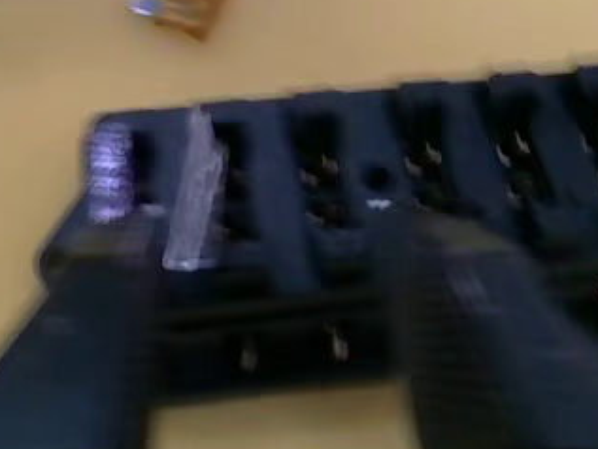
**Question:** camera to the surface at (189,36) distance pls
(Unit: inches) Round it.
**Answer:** About 6 in

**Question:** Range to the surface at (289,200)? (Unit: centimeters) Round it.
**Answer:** About 12 cm

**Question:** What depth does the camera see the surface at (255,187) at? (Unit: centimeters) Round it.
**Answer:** About 12 cm

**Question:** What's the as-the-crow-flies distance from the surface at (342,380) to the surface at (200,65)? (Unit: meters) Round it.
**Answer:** About 0.07 m

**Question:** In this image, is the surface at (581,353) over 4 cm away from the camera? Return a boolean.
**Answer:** True

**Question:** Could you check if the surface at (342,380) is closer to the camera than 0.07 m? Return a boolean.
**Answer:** False

